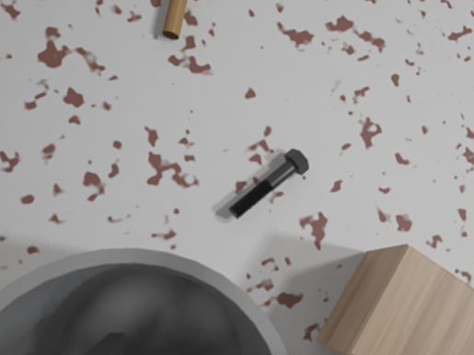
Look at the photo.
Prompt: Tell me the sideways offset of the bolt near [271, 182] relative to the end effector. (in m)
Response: 0.021 m left.

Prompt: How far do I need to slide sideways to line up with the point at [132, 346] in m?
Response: 0.070 m left.

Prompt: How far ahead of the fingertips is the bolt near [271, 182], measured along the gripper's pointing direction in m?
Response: 0.082 m.

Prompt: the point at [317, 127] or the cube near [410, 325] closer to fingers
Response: The cube near [410, 325].

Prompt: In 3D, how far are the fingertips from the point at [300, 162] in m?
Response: 0.089 m.

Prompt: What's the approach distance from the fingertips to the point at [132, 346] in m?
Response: 0.043 m.

